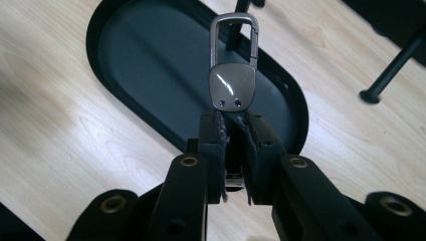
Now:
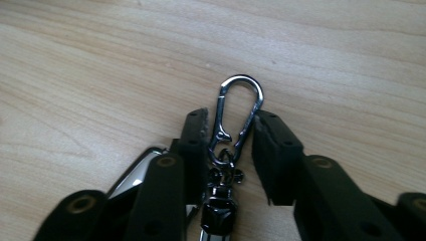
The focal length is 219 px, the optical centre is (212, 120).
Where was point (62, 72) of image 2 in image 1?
[226, 212]
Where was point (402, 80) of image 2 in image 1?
out of view
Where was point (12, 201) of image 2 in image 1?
out of view
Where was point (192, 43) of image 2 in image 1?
hidden
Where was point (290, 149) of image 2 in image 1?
on the gripper
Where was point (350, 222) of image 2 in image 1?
on the gripper
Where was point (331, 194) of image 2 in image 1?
on the gripper
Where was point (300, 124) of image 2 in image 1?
out of view
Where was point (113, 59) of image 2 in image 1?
[247, 214]
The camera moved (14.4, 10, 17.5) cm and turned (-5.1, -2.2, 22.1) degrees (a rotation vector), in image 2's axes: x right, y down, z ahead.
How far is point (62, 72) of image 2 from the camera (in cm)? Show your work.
Same point in image 1: (226, 212)
Lens distortion: small
Corrected for the turn = (226, 212) rotated by (5.1, 2.2, -22.1) degrees = (263, 178)
Shift in x = 263 − 62 = 201 px
Pixels from centre = 263 − 212 = 51 px
Depth = (focal length × move right − pixels from centre × move ahead) / shift = (219 × 14.4 − 51 × 17.5) / 201 = (3153.6 − 892.5) / 201 = 2261.1 / 201 = 11.2 cm
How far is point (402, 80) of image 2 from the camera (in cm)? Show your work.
Same point in image 1: out of view, so can't triangulate
Depth by eye ≈ 10.9 cm
